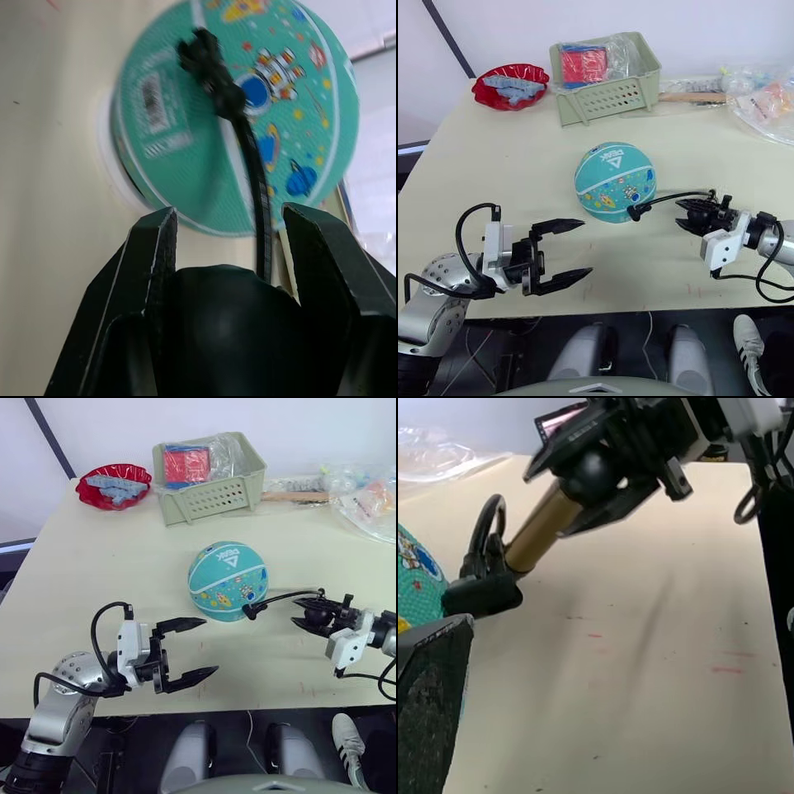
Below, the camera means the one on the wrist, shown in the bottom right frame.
From the look of it, the point at (x=751, y=727) is 28.2cm from the camera.
Between the point at (x=408, y=706) and the hand pump at pixel (x=538, y=529), the distance is 25.3cm.
The point at (x=403, y=648) and the point at (x=606, y=730) are 22.0cm apart.
